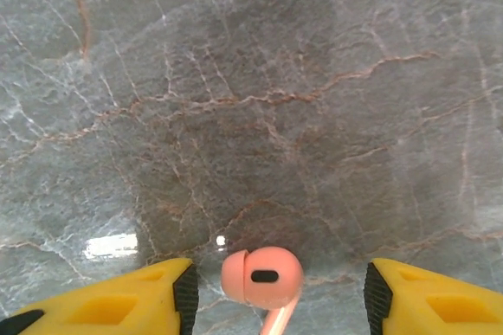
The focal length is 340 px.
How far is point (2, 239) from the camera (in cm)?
9.0
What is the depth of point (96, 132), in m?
0.083
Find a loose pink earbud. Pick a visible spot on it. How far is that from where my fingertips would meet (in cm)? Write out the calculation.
Where the fingertips would meet: pixel (281, 273), depth ≈ 9.3 cm
Loose pink earbud: pixel (260, 277), depth ≈ 8.7 cm
Forward = object depth - fingertip depth = 8.7 - 9.3 = -0.6 cm
Right of the fingertips ≈ -0.6 cm
Down from the fingertips ≈ -0.1 cm
Straight-line distance = √(forward² + right² + down²) = √((-0.6)² + (-0.6)² + (-0.1)²) = 0.9 cm
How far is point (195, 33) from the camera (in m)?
0.077
